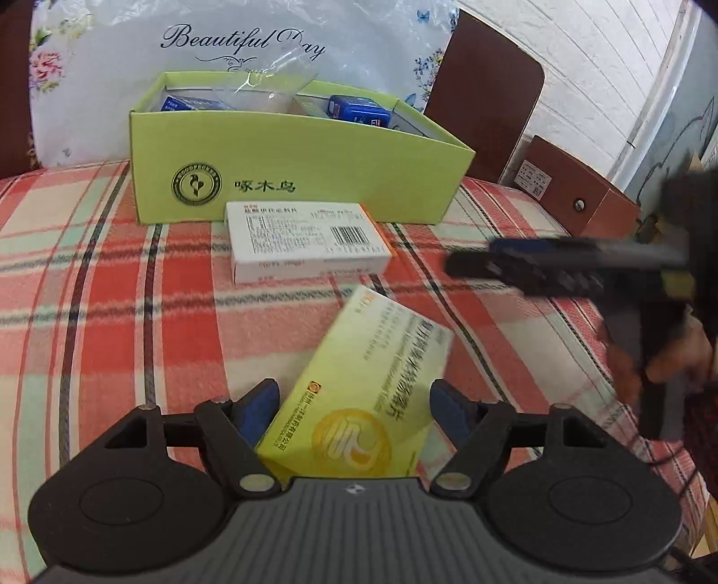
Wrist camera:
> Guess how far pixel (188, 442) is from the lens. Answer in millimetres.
86 mm
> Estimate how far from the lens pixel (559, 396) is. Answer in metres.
0.219 m
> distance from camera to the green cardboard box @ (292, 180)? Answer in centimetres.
23.1 cm
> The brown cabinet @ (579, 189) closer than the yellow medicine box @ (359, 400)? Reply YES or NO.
NO
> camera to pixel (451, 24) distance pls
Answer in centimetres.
29.4 cm
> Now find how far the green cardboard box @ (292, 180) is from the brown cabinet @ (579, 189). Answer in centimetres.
47.9 cm
